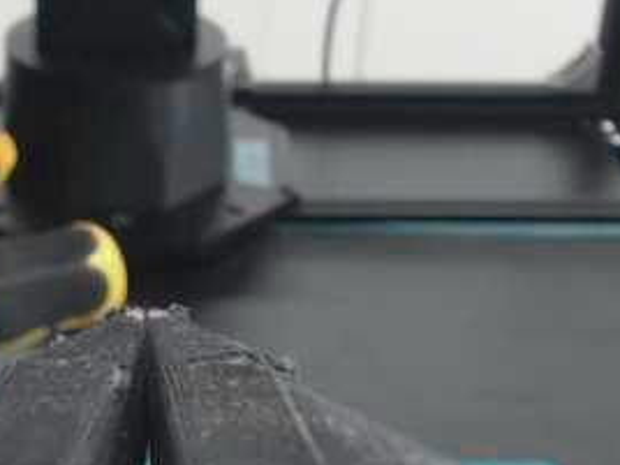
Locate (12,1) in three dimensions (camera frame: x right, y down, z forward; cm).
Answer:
(-39.8, -31.1, 195.9)

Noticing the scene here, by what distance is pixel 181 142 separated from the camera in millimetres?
777

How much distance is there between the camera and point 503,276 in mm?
785

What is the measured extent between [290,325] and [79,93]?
0.162m

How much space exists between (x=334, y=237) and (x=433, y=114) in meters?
0.189

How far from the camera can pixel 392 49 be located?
86.34 inches

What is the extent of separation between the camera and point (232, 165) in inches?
32.72

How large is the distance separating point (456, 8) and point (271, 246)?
4.723 ft

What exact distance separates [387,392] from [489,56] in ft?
5.206

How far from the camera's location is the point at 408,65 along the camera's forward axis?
2209 millimetres

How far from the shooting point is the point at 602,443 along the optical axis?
0.399 feet

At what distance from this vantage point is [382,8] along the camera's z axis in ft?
7.089

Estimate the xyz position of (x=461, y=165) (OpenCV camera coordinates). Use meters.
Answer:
(0.091, -0.041, 0.908)

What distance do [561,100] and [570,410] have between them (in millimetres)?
859

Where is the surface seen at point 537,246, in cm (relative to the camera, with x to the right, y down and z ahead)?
(12.3, 0.8, 81.4)

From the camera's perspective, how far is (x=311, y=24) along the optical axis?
2157 mm

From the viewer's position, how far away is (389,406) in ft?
2.205

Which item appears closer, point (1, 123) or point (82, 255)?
point (82, 255)

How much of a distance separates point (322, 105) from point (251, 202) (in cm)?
17.7
